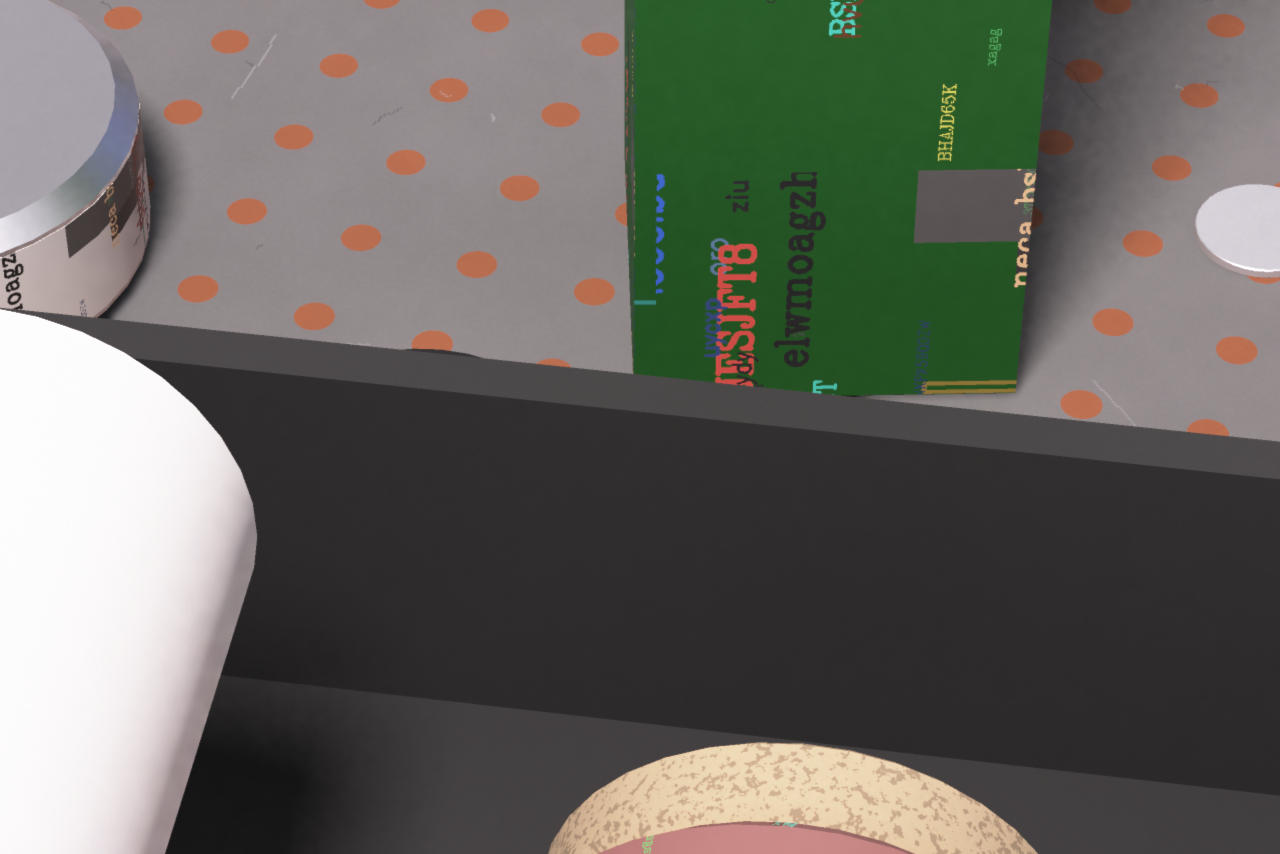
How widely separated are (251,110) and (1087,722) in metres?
0.231

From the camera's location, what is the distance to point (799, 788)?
0.555 metres

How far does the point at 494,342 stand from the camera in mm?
745

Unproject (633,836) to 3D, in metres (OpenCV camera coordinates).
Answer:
(-0.001, 0.057, 0.561)

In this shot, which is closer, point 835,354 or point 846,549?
point 846,549

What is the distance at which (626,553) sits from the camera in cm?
64.5

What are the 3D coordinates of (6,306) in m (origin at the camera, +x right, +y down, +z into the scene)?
(-0.114, -0.022, 0.724)

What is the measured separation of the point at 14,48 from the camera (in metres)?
0.751

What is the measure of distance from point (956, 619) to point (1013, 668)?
0.014 m

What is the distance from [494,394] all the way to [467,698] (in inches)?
2.80

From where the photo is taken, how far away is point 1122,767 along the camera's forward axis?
66.3 cm

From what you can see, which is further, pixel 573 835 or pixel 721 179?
pixel 721 179

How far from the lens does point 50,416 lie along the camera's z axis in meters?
0.536

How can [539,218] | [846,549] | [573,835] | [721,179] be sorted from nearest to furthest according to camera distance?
[573,835] < [846,549] < [721,179] < [539,218]

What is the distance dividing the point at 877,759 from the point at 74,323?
0.158 meters

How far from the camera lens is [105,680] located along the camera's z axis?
1.695ft

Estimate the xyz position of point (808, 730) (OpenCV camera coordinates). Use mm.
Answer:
(28, 50, 668)

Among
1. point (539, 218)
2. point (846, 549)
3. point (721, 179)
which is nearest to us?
point (846, 549)

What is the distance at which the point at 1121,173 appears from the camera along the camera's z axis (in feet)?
2.561

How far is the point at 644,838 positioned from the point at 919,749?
125 millimetres

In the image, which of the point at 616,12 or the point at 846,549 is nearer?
the point at 846,549

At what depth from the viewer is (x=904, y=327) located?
28.45 inches

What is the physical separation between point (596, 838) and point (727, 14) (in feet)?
0.549
